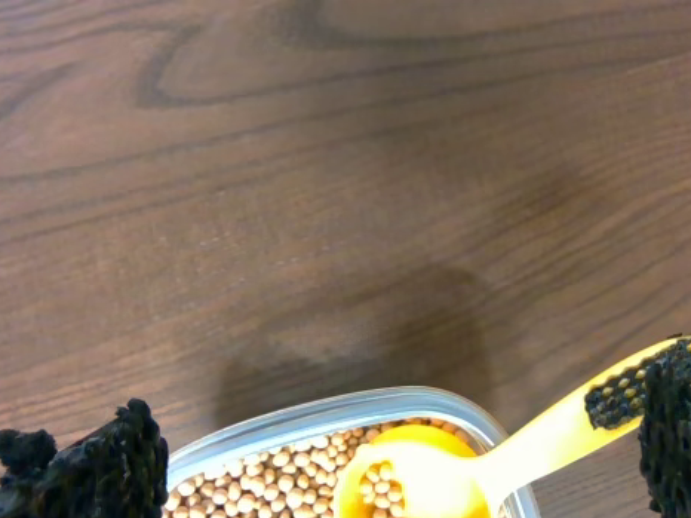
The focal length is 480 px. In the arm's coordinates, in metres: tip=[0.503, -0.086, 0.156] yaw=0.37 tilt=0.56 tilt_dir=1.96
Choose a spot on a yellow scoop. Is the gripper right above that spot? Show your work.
Yellow scoop: at (457, 483)
Spot straight below the gripper: (388, 387)
Offset right in the picture ~ 0.026 m
Offset up in the picture ~ -0.035 m
Picture right, in the arm's axes = (cos(yaw), sin(yaw)) = (cos(0.37), sin(0.37)) = (0.932, 0.362)
Picture up, in the arm's axes = (-sin(yaw), cos(yaw)) = (-0.362, 0.932)
Move = offset right * picture right + offset up * picture up = 0.026 * (0.932, 0.362) + (-0.035) * (-0.362, 0.932) = (0.037, -0.023) m
Target = tip + move = (0.503, -0.086) + (0.037, -0.023) = (0.540, -0.109) m
Length of the move = sqrt(0.037**2 + (-0.023)**2) = 0.044 m
Lined up (within 0.02 m)? 0.044 >= 0.02, so no
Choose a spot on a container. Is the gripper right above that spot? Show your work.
Container: at (362, 408)
Spot straight below the gripper: (388, 387)
Offset right in the picture ~ -0.010 m
Offset up in the picture ~ -0.008 m
Picture right, in the arm's axes = (cos(yaw), sin(yaw)) = (cos(0.37), sin(0.37)) = (0.932, 0.362)
Picture up, in the arm's axes = (-sin(yaw), cos(yaw)) = (-0.362, 0.932)
Move = offset right * picture right + offset up * picture up = -0.010 * (0.932, 0.362) + (-0.008) * (-0.362, 0.932) = (-0.006, -0.011) m
Target = tip + move = (0.503, -0.086) + (-0.006, -0.011) = (0.497, -0.097) m
Length of the move = sqrt((-0.006)**2 + (-0.011)**2) = 0.013 m
Lined up (within 0.02 m)? 0.013 < 0.02, so yes
